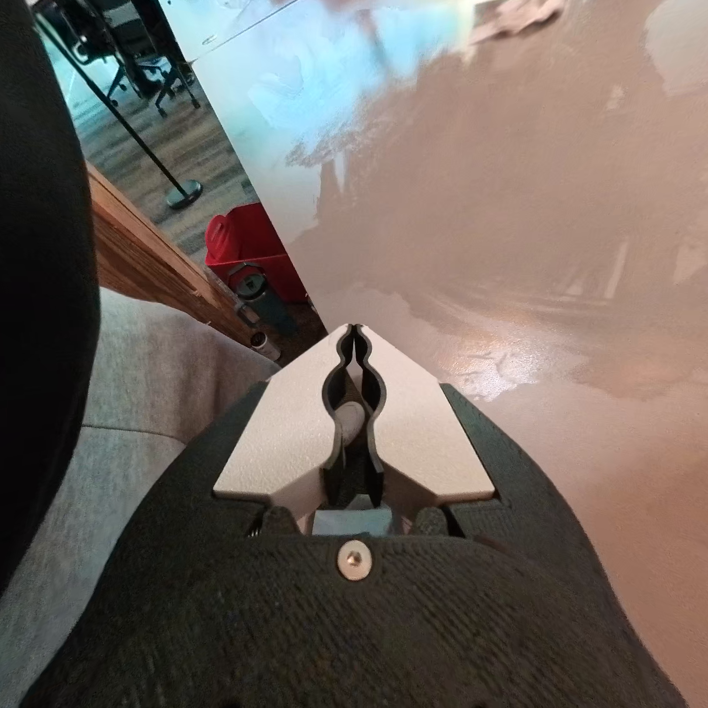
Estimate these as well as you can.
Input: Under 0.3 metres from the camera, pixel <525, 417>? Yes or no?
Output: Yes
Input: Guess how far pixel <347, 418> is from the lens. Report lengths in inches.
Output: 21.3 inches
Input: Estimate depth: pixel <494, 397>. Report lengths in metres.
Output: 0.154 metres
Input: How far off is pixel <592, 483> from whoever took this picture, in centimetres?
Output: 12.7 centimetres
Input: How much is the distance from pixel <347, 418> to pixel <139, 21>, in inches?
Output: 133.7 inches
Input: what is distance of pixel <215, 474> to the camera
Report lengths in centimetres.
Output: 6.7 centimetres
